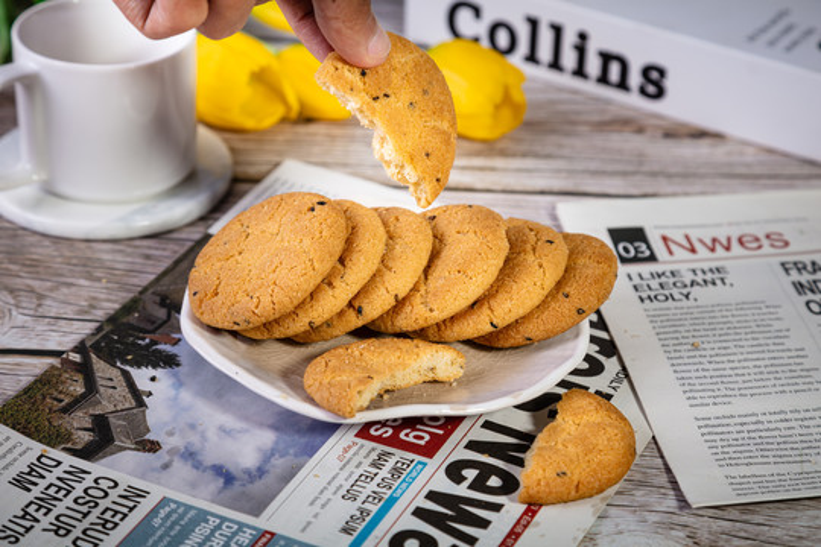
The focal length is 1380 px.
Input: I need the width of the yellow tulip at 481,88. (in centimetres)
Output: approx. 3.7 cm
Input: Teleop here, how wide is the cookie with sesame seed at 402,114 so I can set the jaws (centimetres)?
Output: approx. 3.4 cm
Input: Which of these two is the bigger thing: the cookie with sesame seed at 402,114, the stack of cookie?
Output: the stack of cookie
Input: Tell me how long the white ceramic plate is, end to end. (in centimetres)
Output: approx. 14.9 cm
